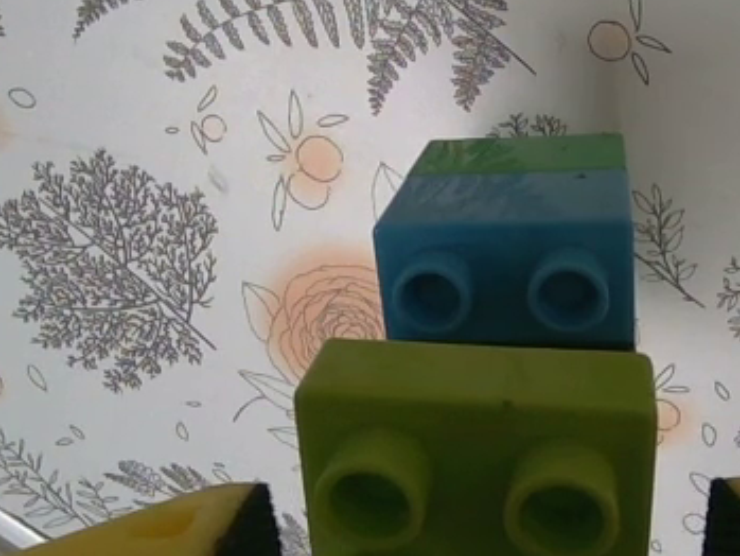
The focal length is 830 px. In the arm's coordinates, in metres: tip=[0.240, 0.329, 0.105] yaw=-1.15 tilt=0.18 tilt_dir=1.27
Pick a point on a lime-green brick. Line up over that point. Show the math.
Lime-green brick: at (478, 523)
Going straight down, the gripper lands at: (493, 518)
Offset right in the picture ~ 0.000 m
Offset up in the picture ~ 0.004 m
Picture right, in the arm's axes = (cos(yaw), sin(yaw)) = (cos(-1.15), sin(-1.15)) = (0.408, -0.913)
Picture up, in the arm's axes = (-sin(yaw), cos(yaw)) = (0.913, 0.408)
Move = offset right * picture right + offset up * picture up = 0.000 * (0.408, -0.913) + 0.004 * (0.913, 0.408) = (0.004, 0.002) m
New position = tip + move = (0.240, 0.329) + (0.004, 0.002) = (0.244, 0.331) m
Distance to move = sqrt(0.004**2 + 0.002**2) = 0.004 m
Lined up already (within 0.02 m)? 0.004 < 0.02, so yes
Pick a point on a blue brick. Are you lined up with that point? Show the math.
Blue brick: at (509, 257)
Going straight down, the gripper lands at: (493, 518)
Offset right in the picture ~ 0.000 m
Offset up in the picture ~ 0.025 m
Picture right, in the arm's axes = (cos(yaw), sin(yaw)) = (cos(-1.15), sin(-1.15)) = (0.408, -0.913)
Picture up, in the arm's axes = (-sin(yaw), cos(yaw)) = (0.913, 0.408)
Move = offset right * picture right + offset up * picture up = 0.000 * (0.408, -0.913) + 0.025 * (0.913, 0.408) = (0.023, 0.010) m
New position = tip + move = (0.240, 0.329) + (0.023, 0.010) = (0.263, 0.339) m
Distance to move = sqrt(0.023**2 + 0.010**2) = 0.025 m
Lined up (within 0.02 m)? 0.025 >= 0.02, so no
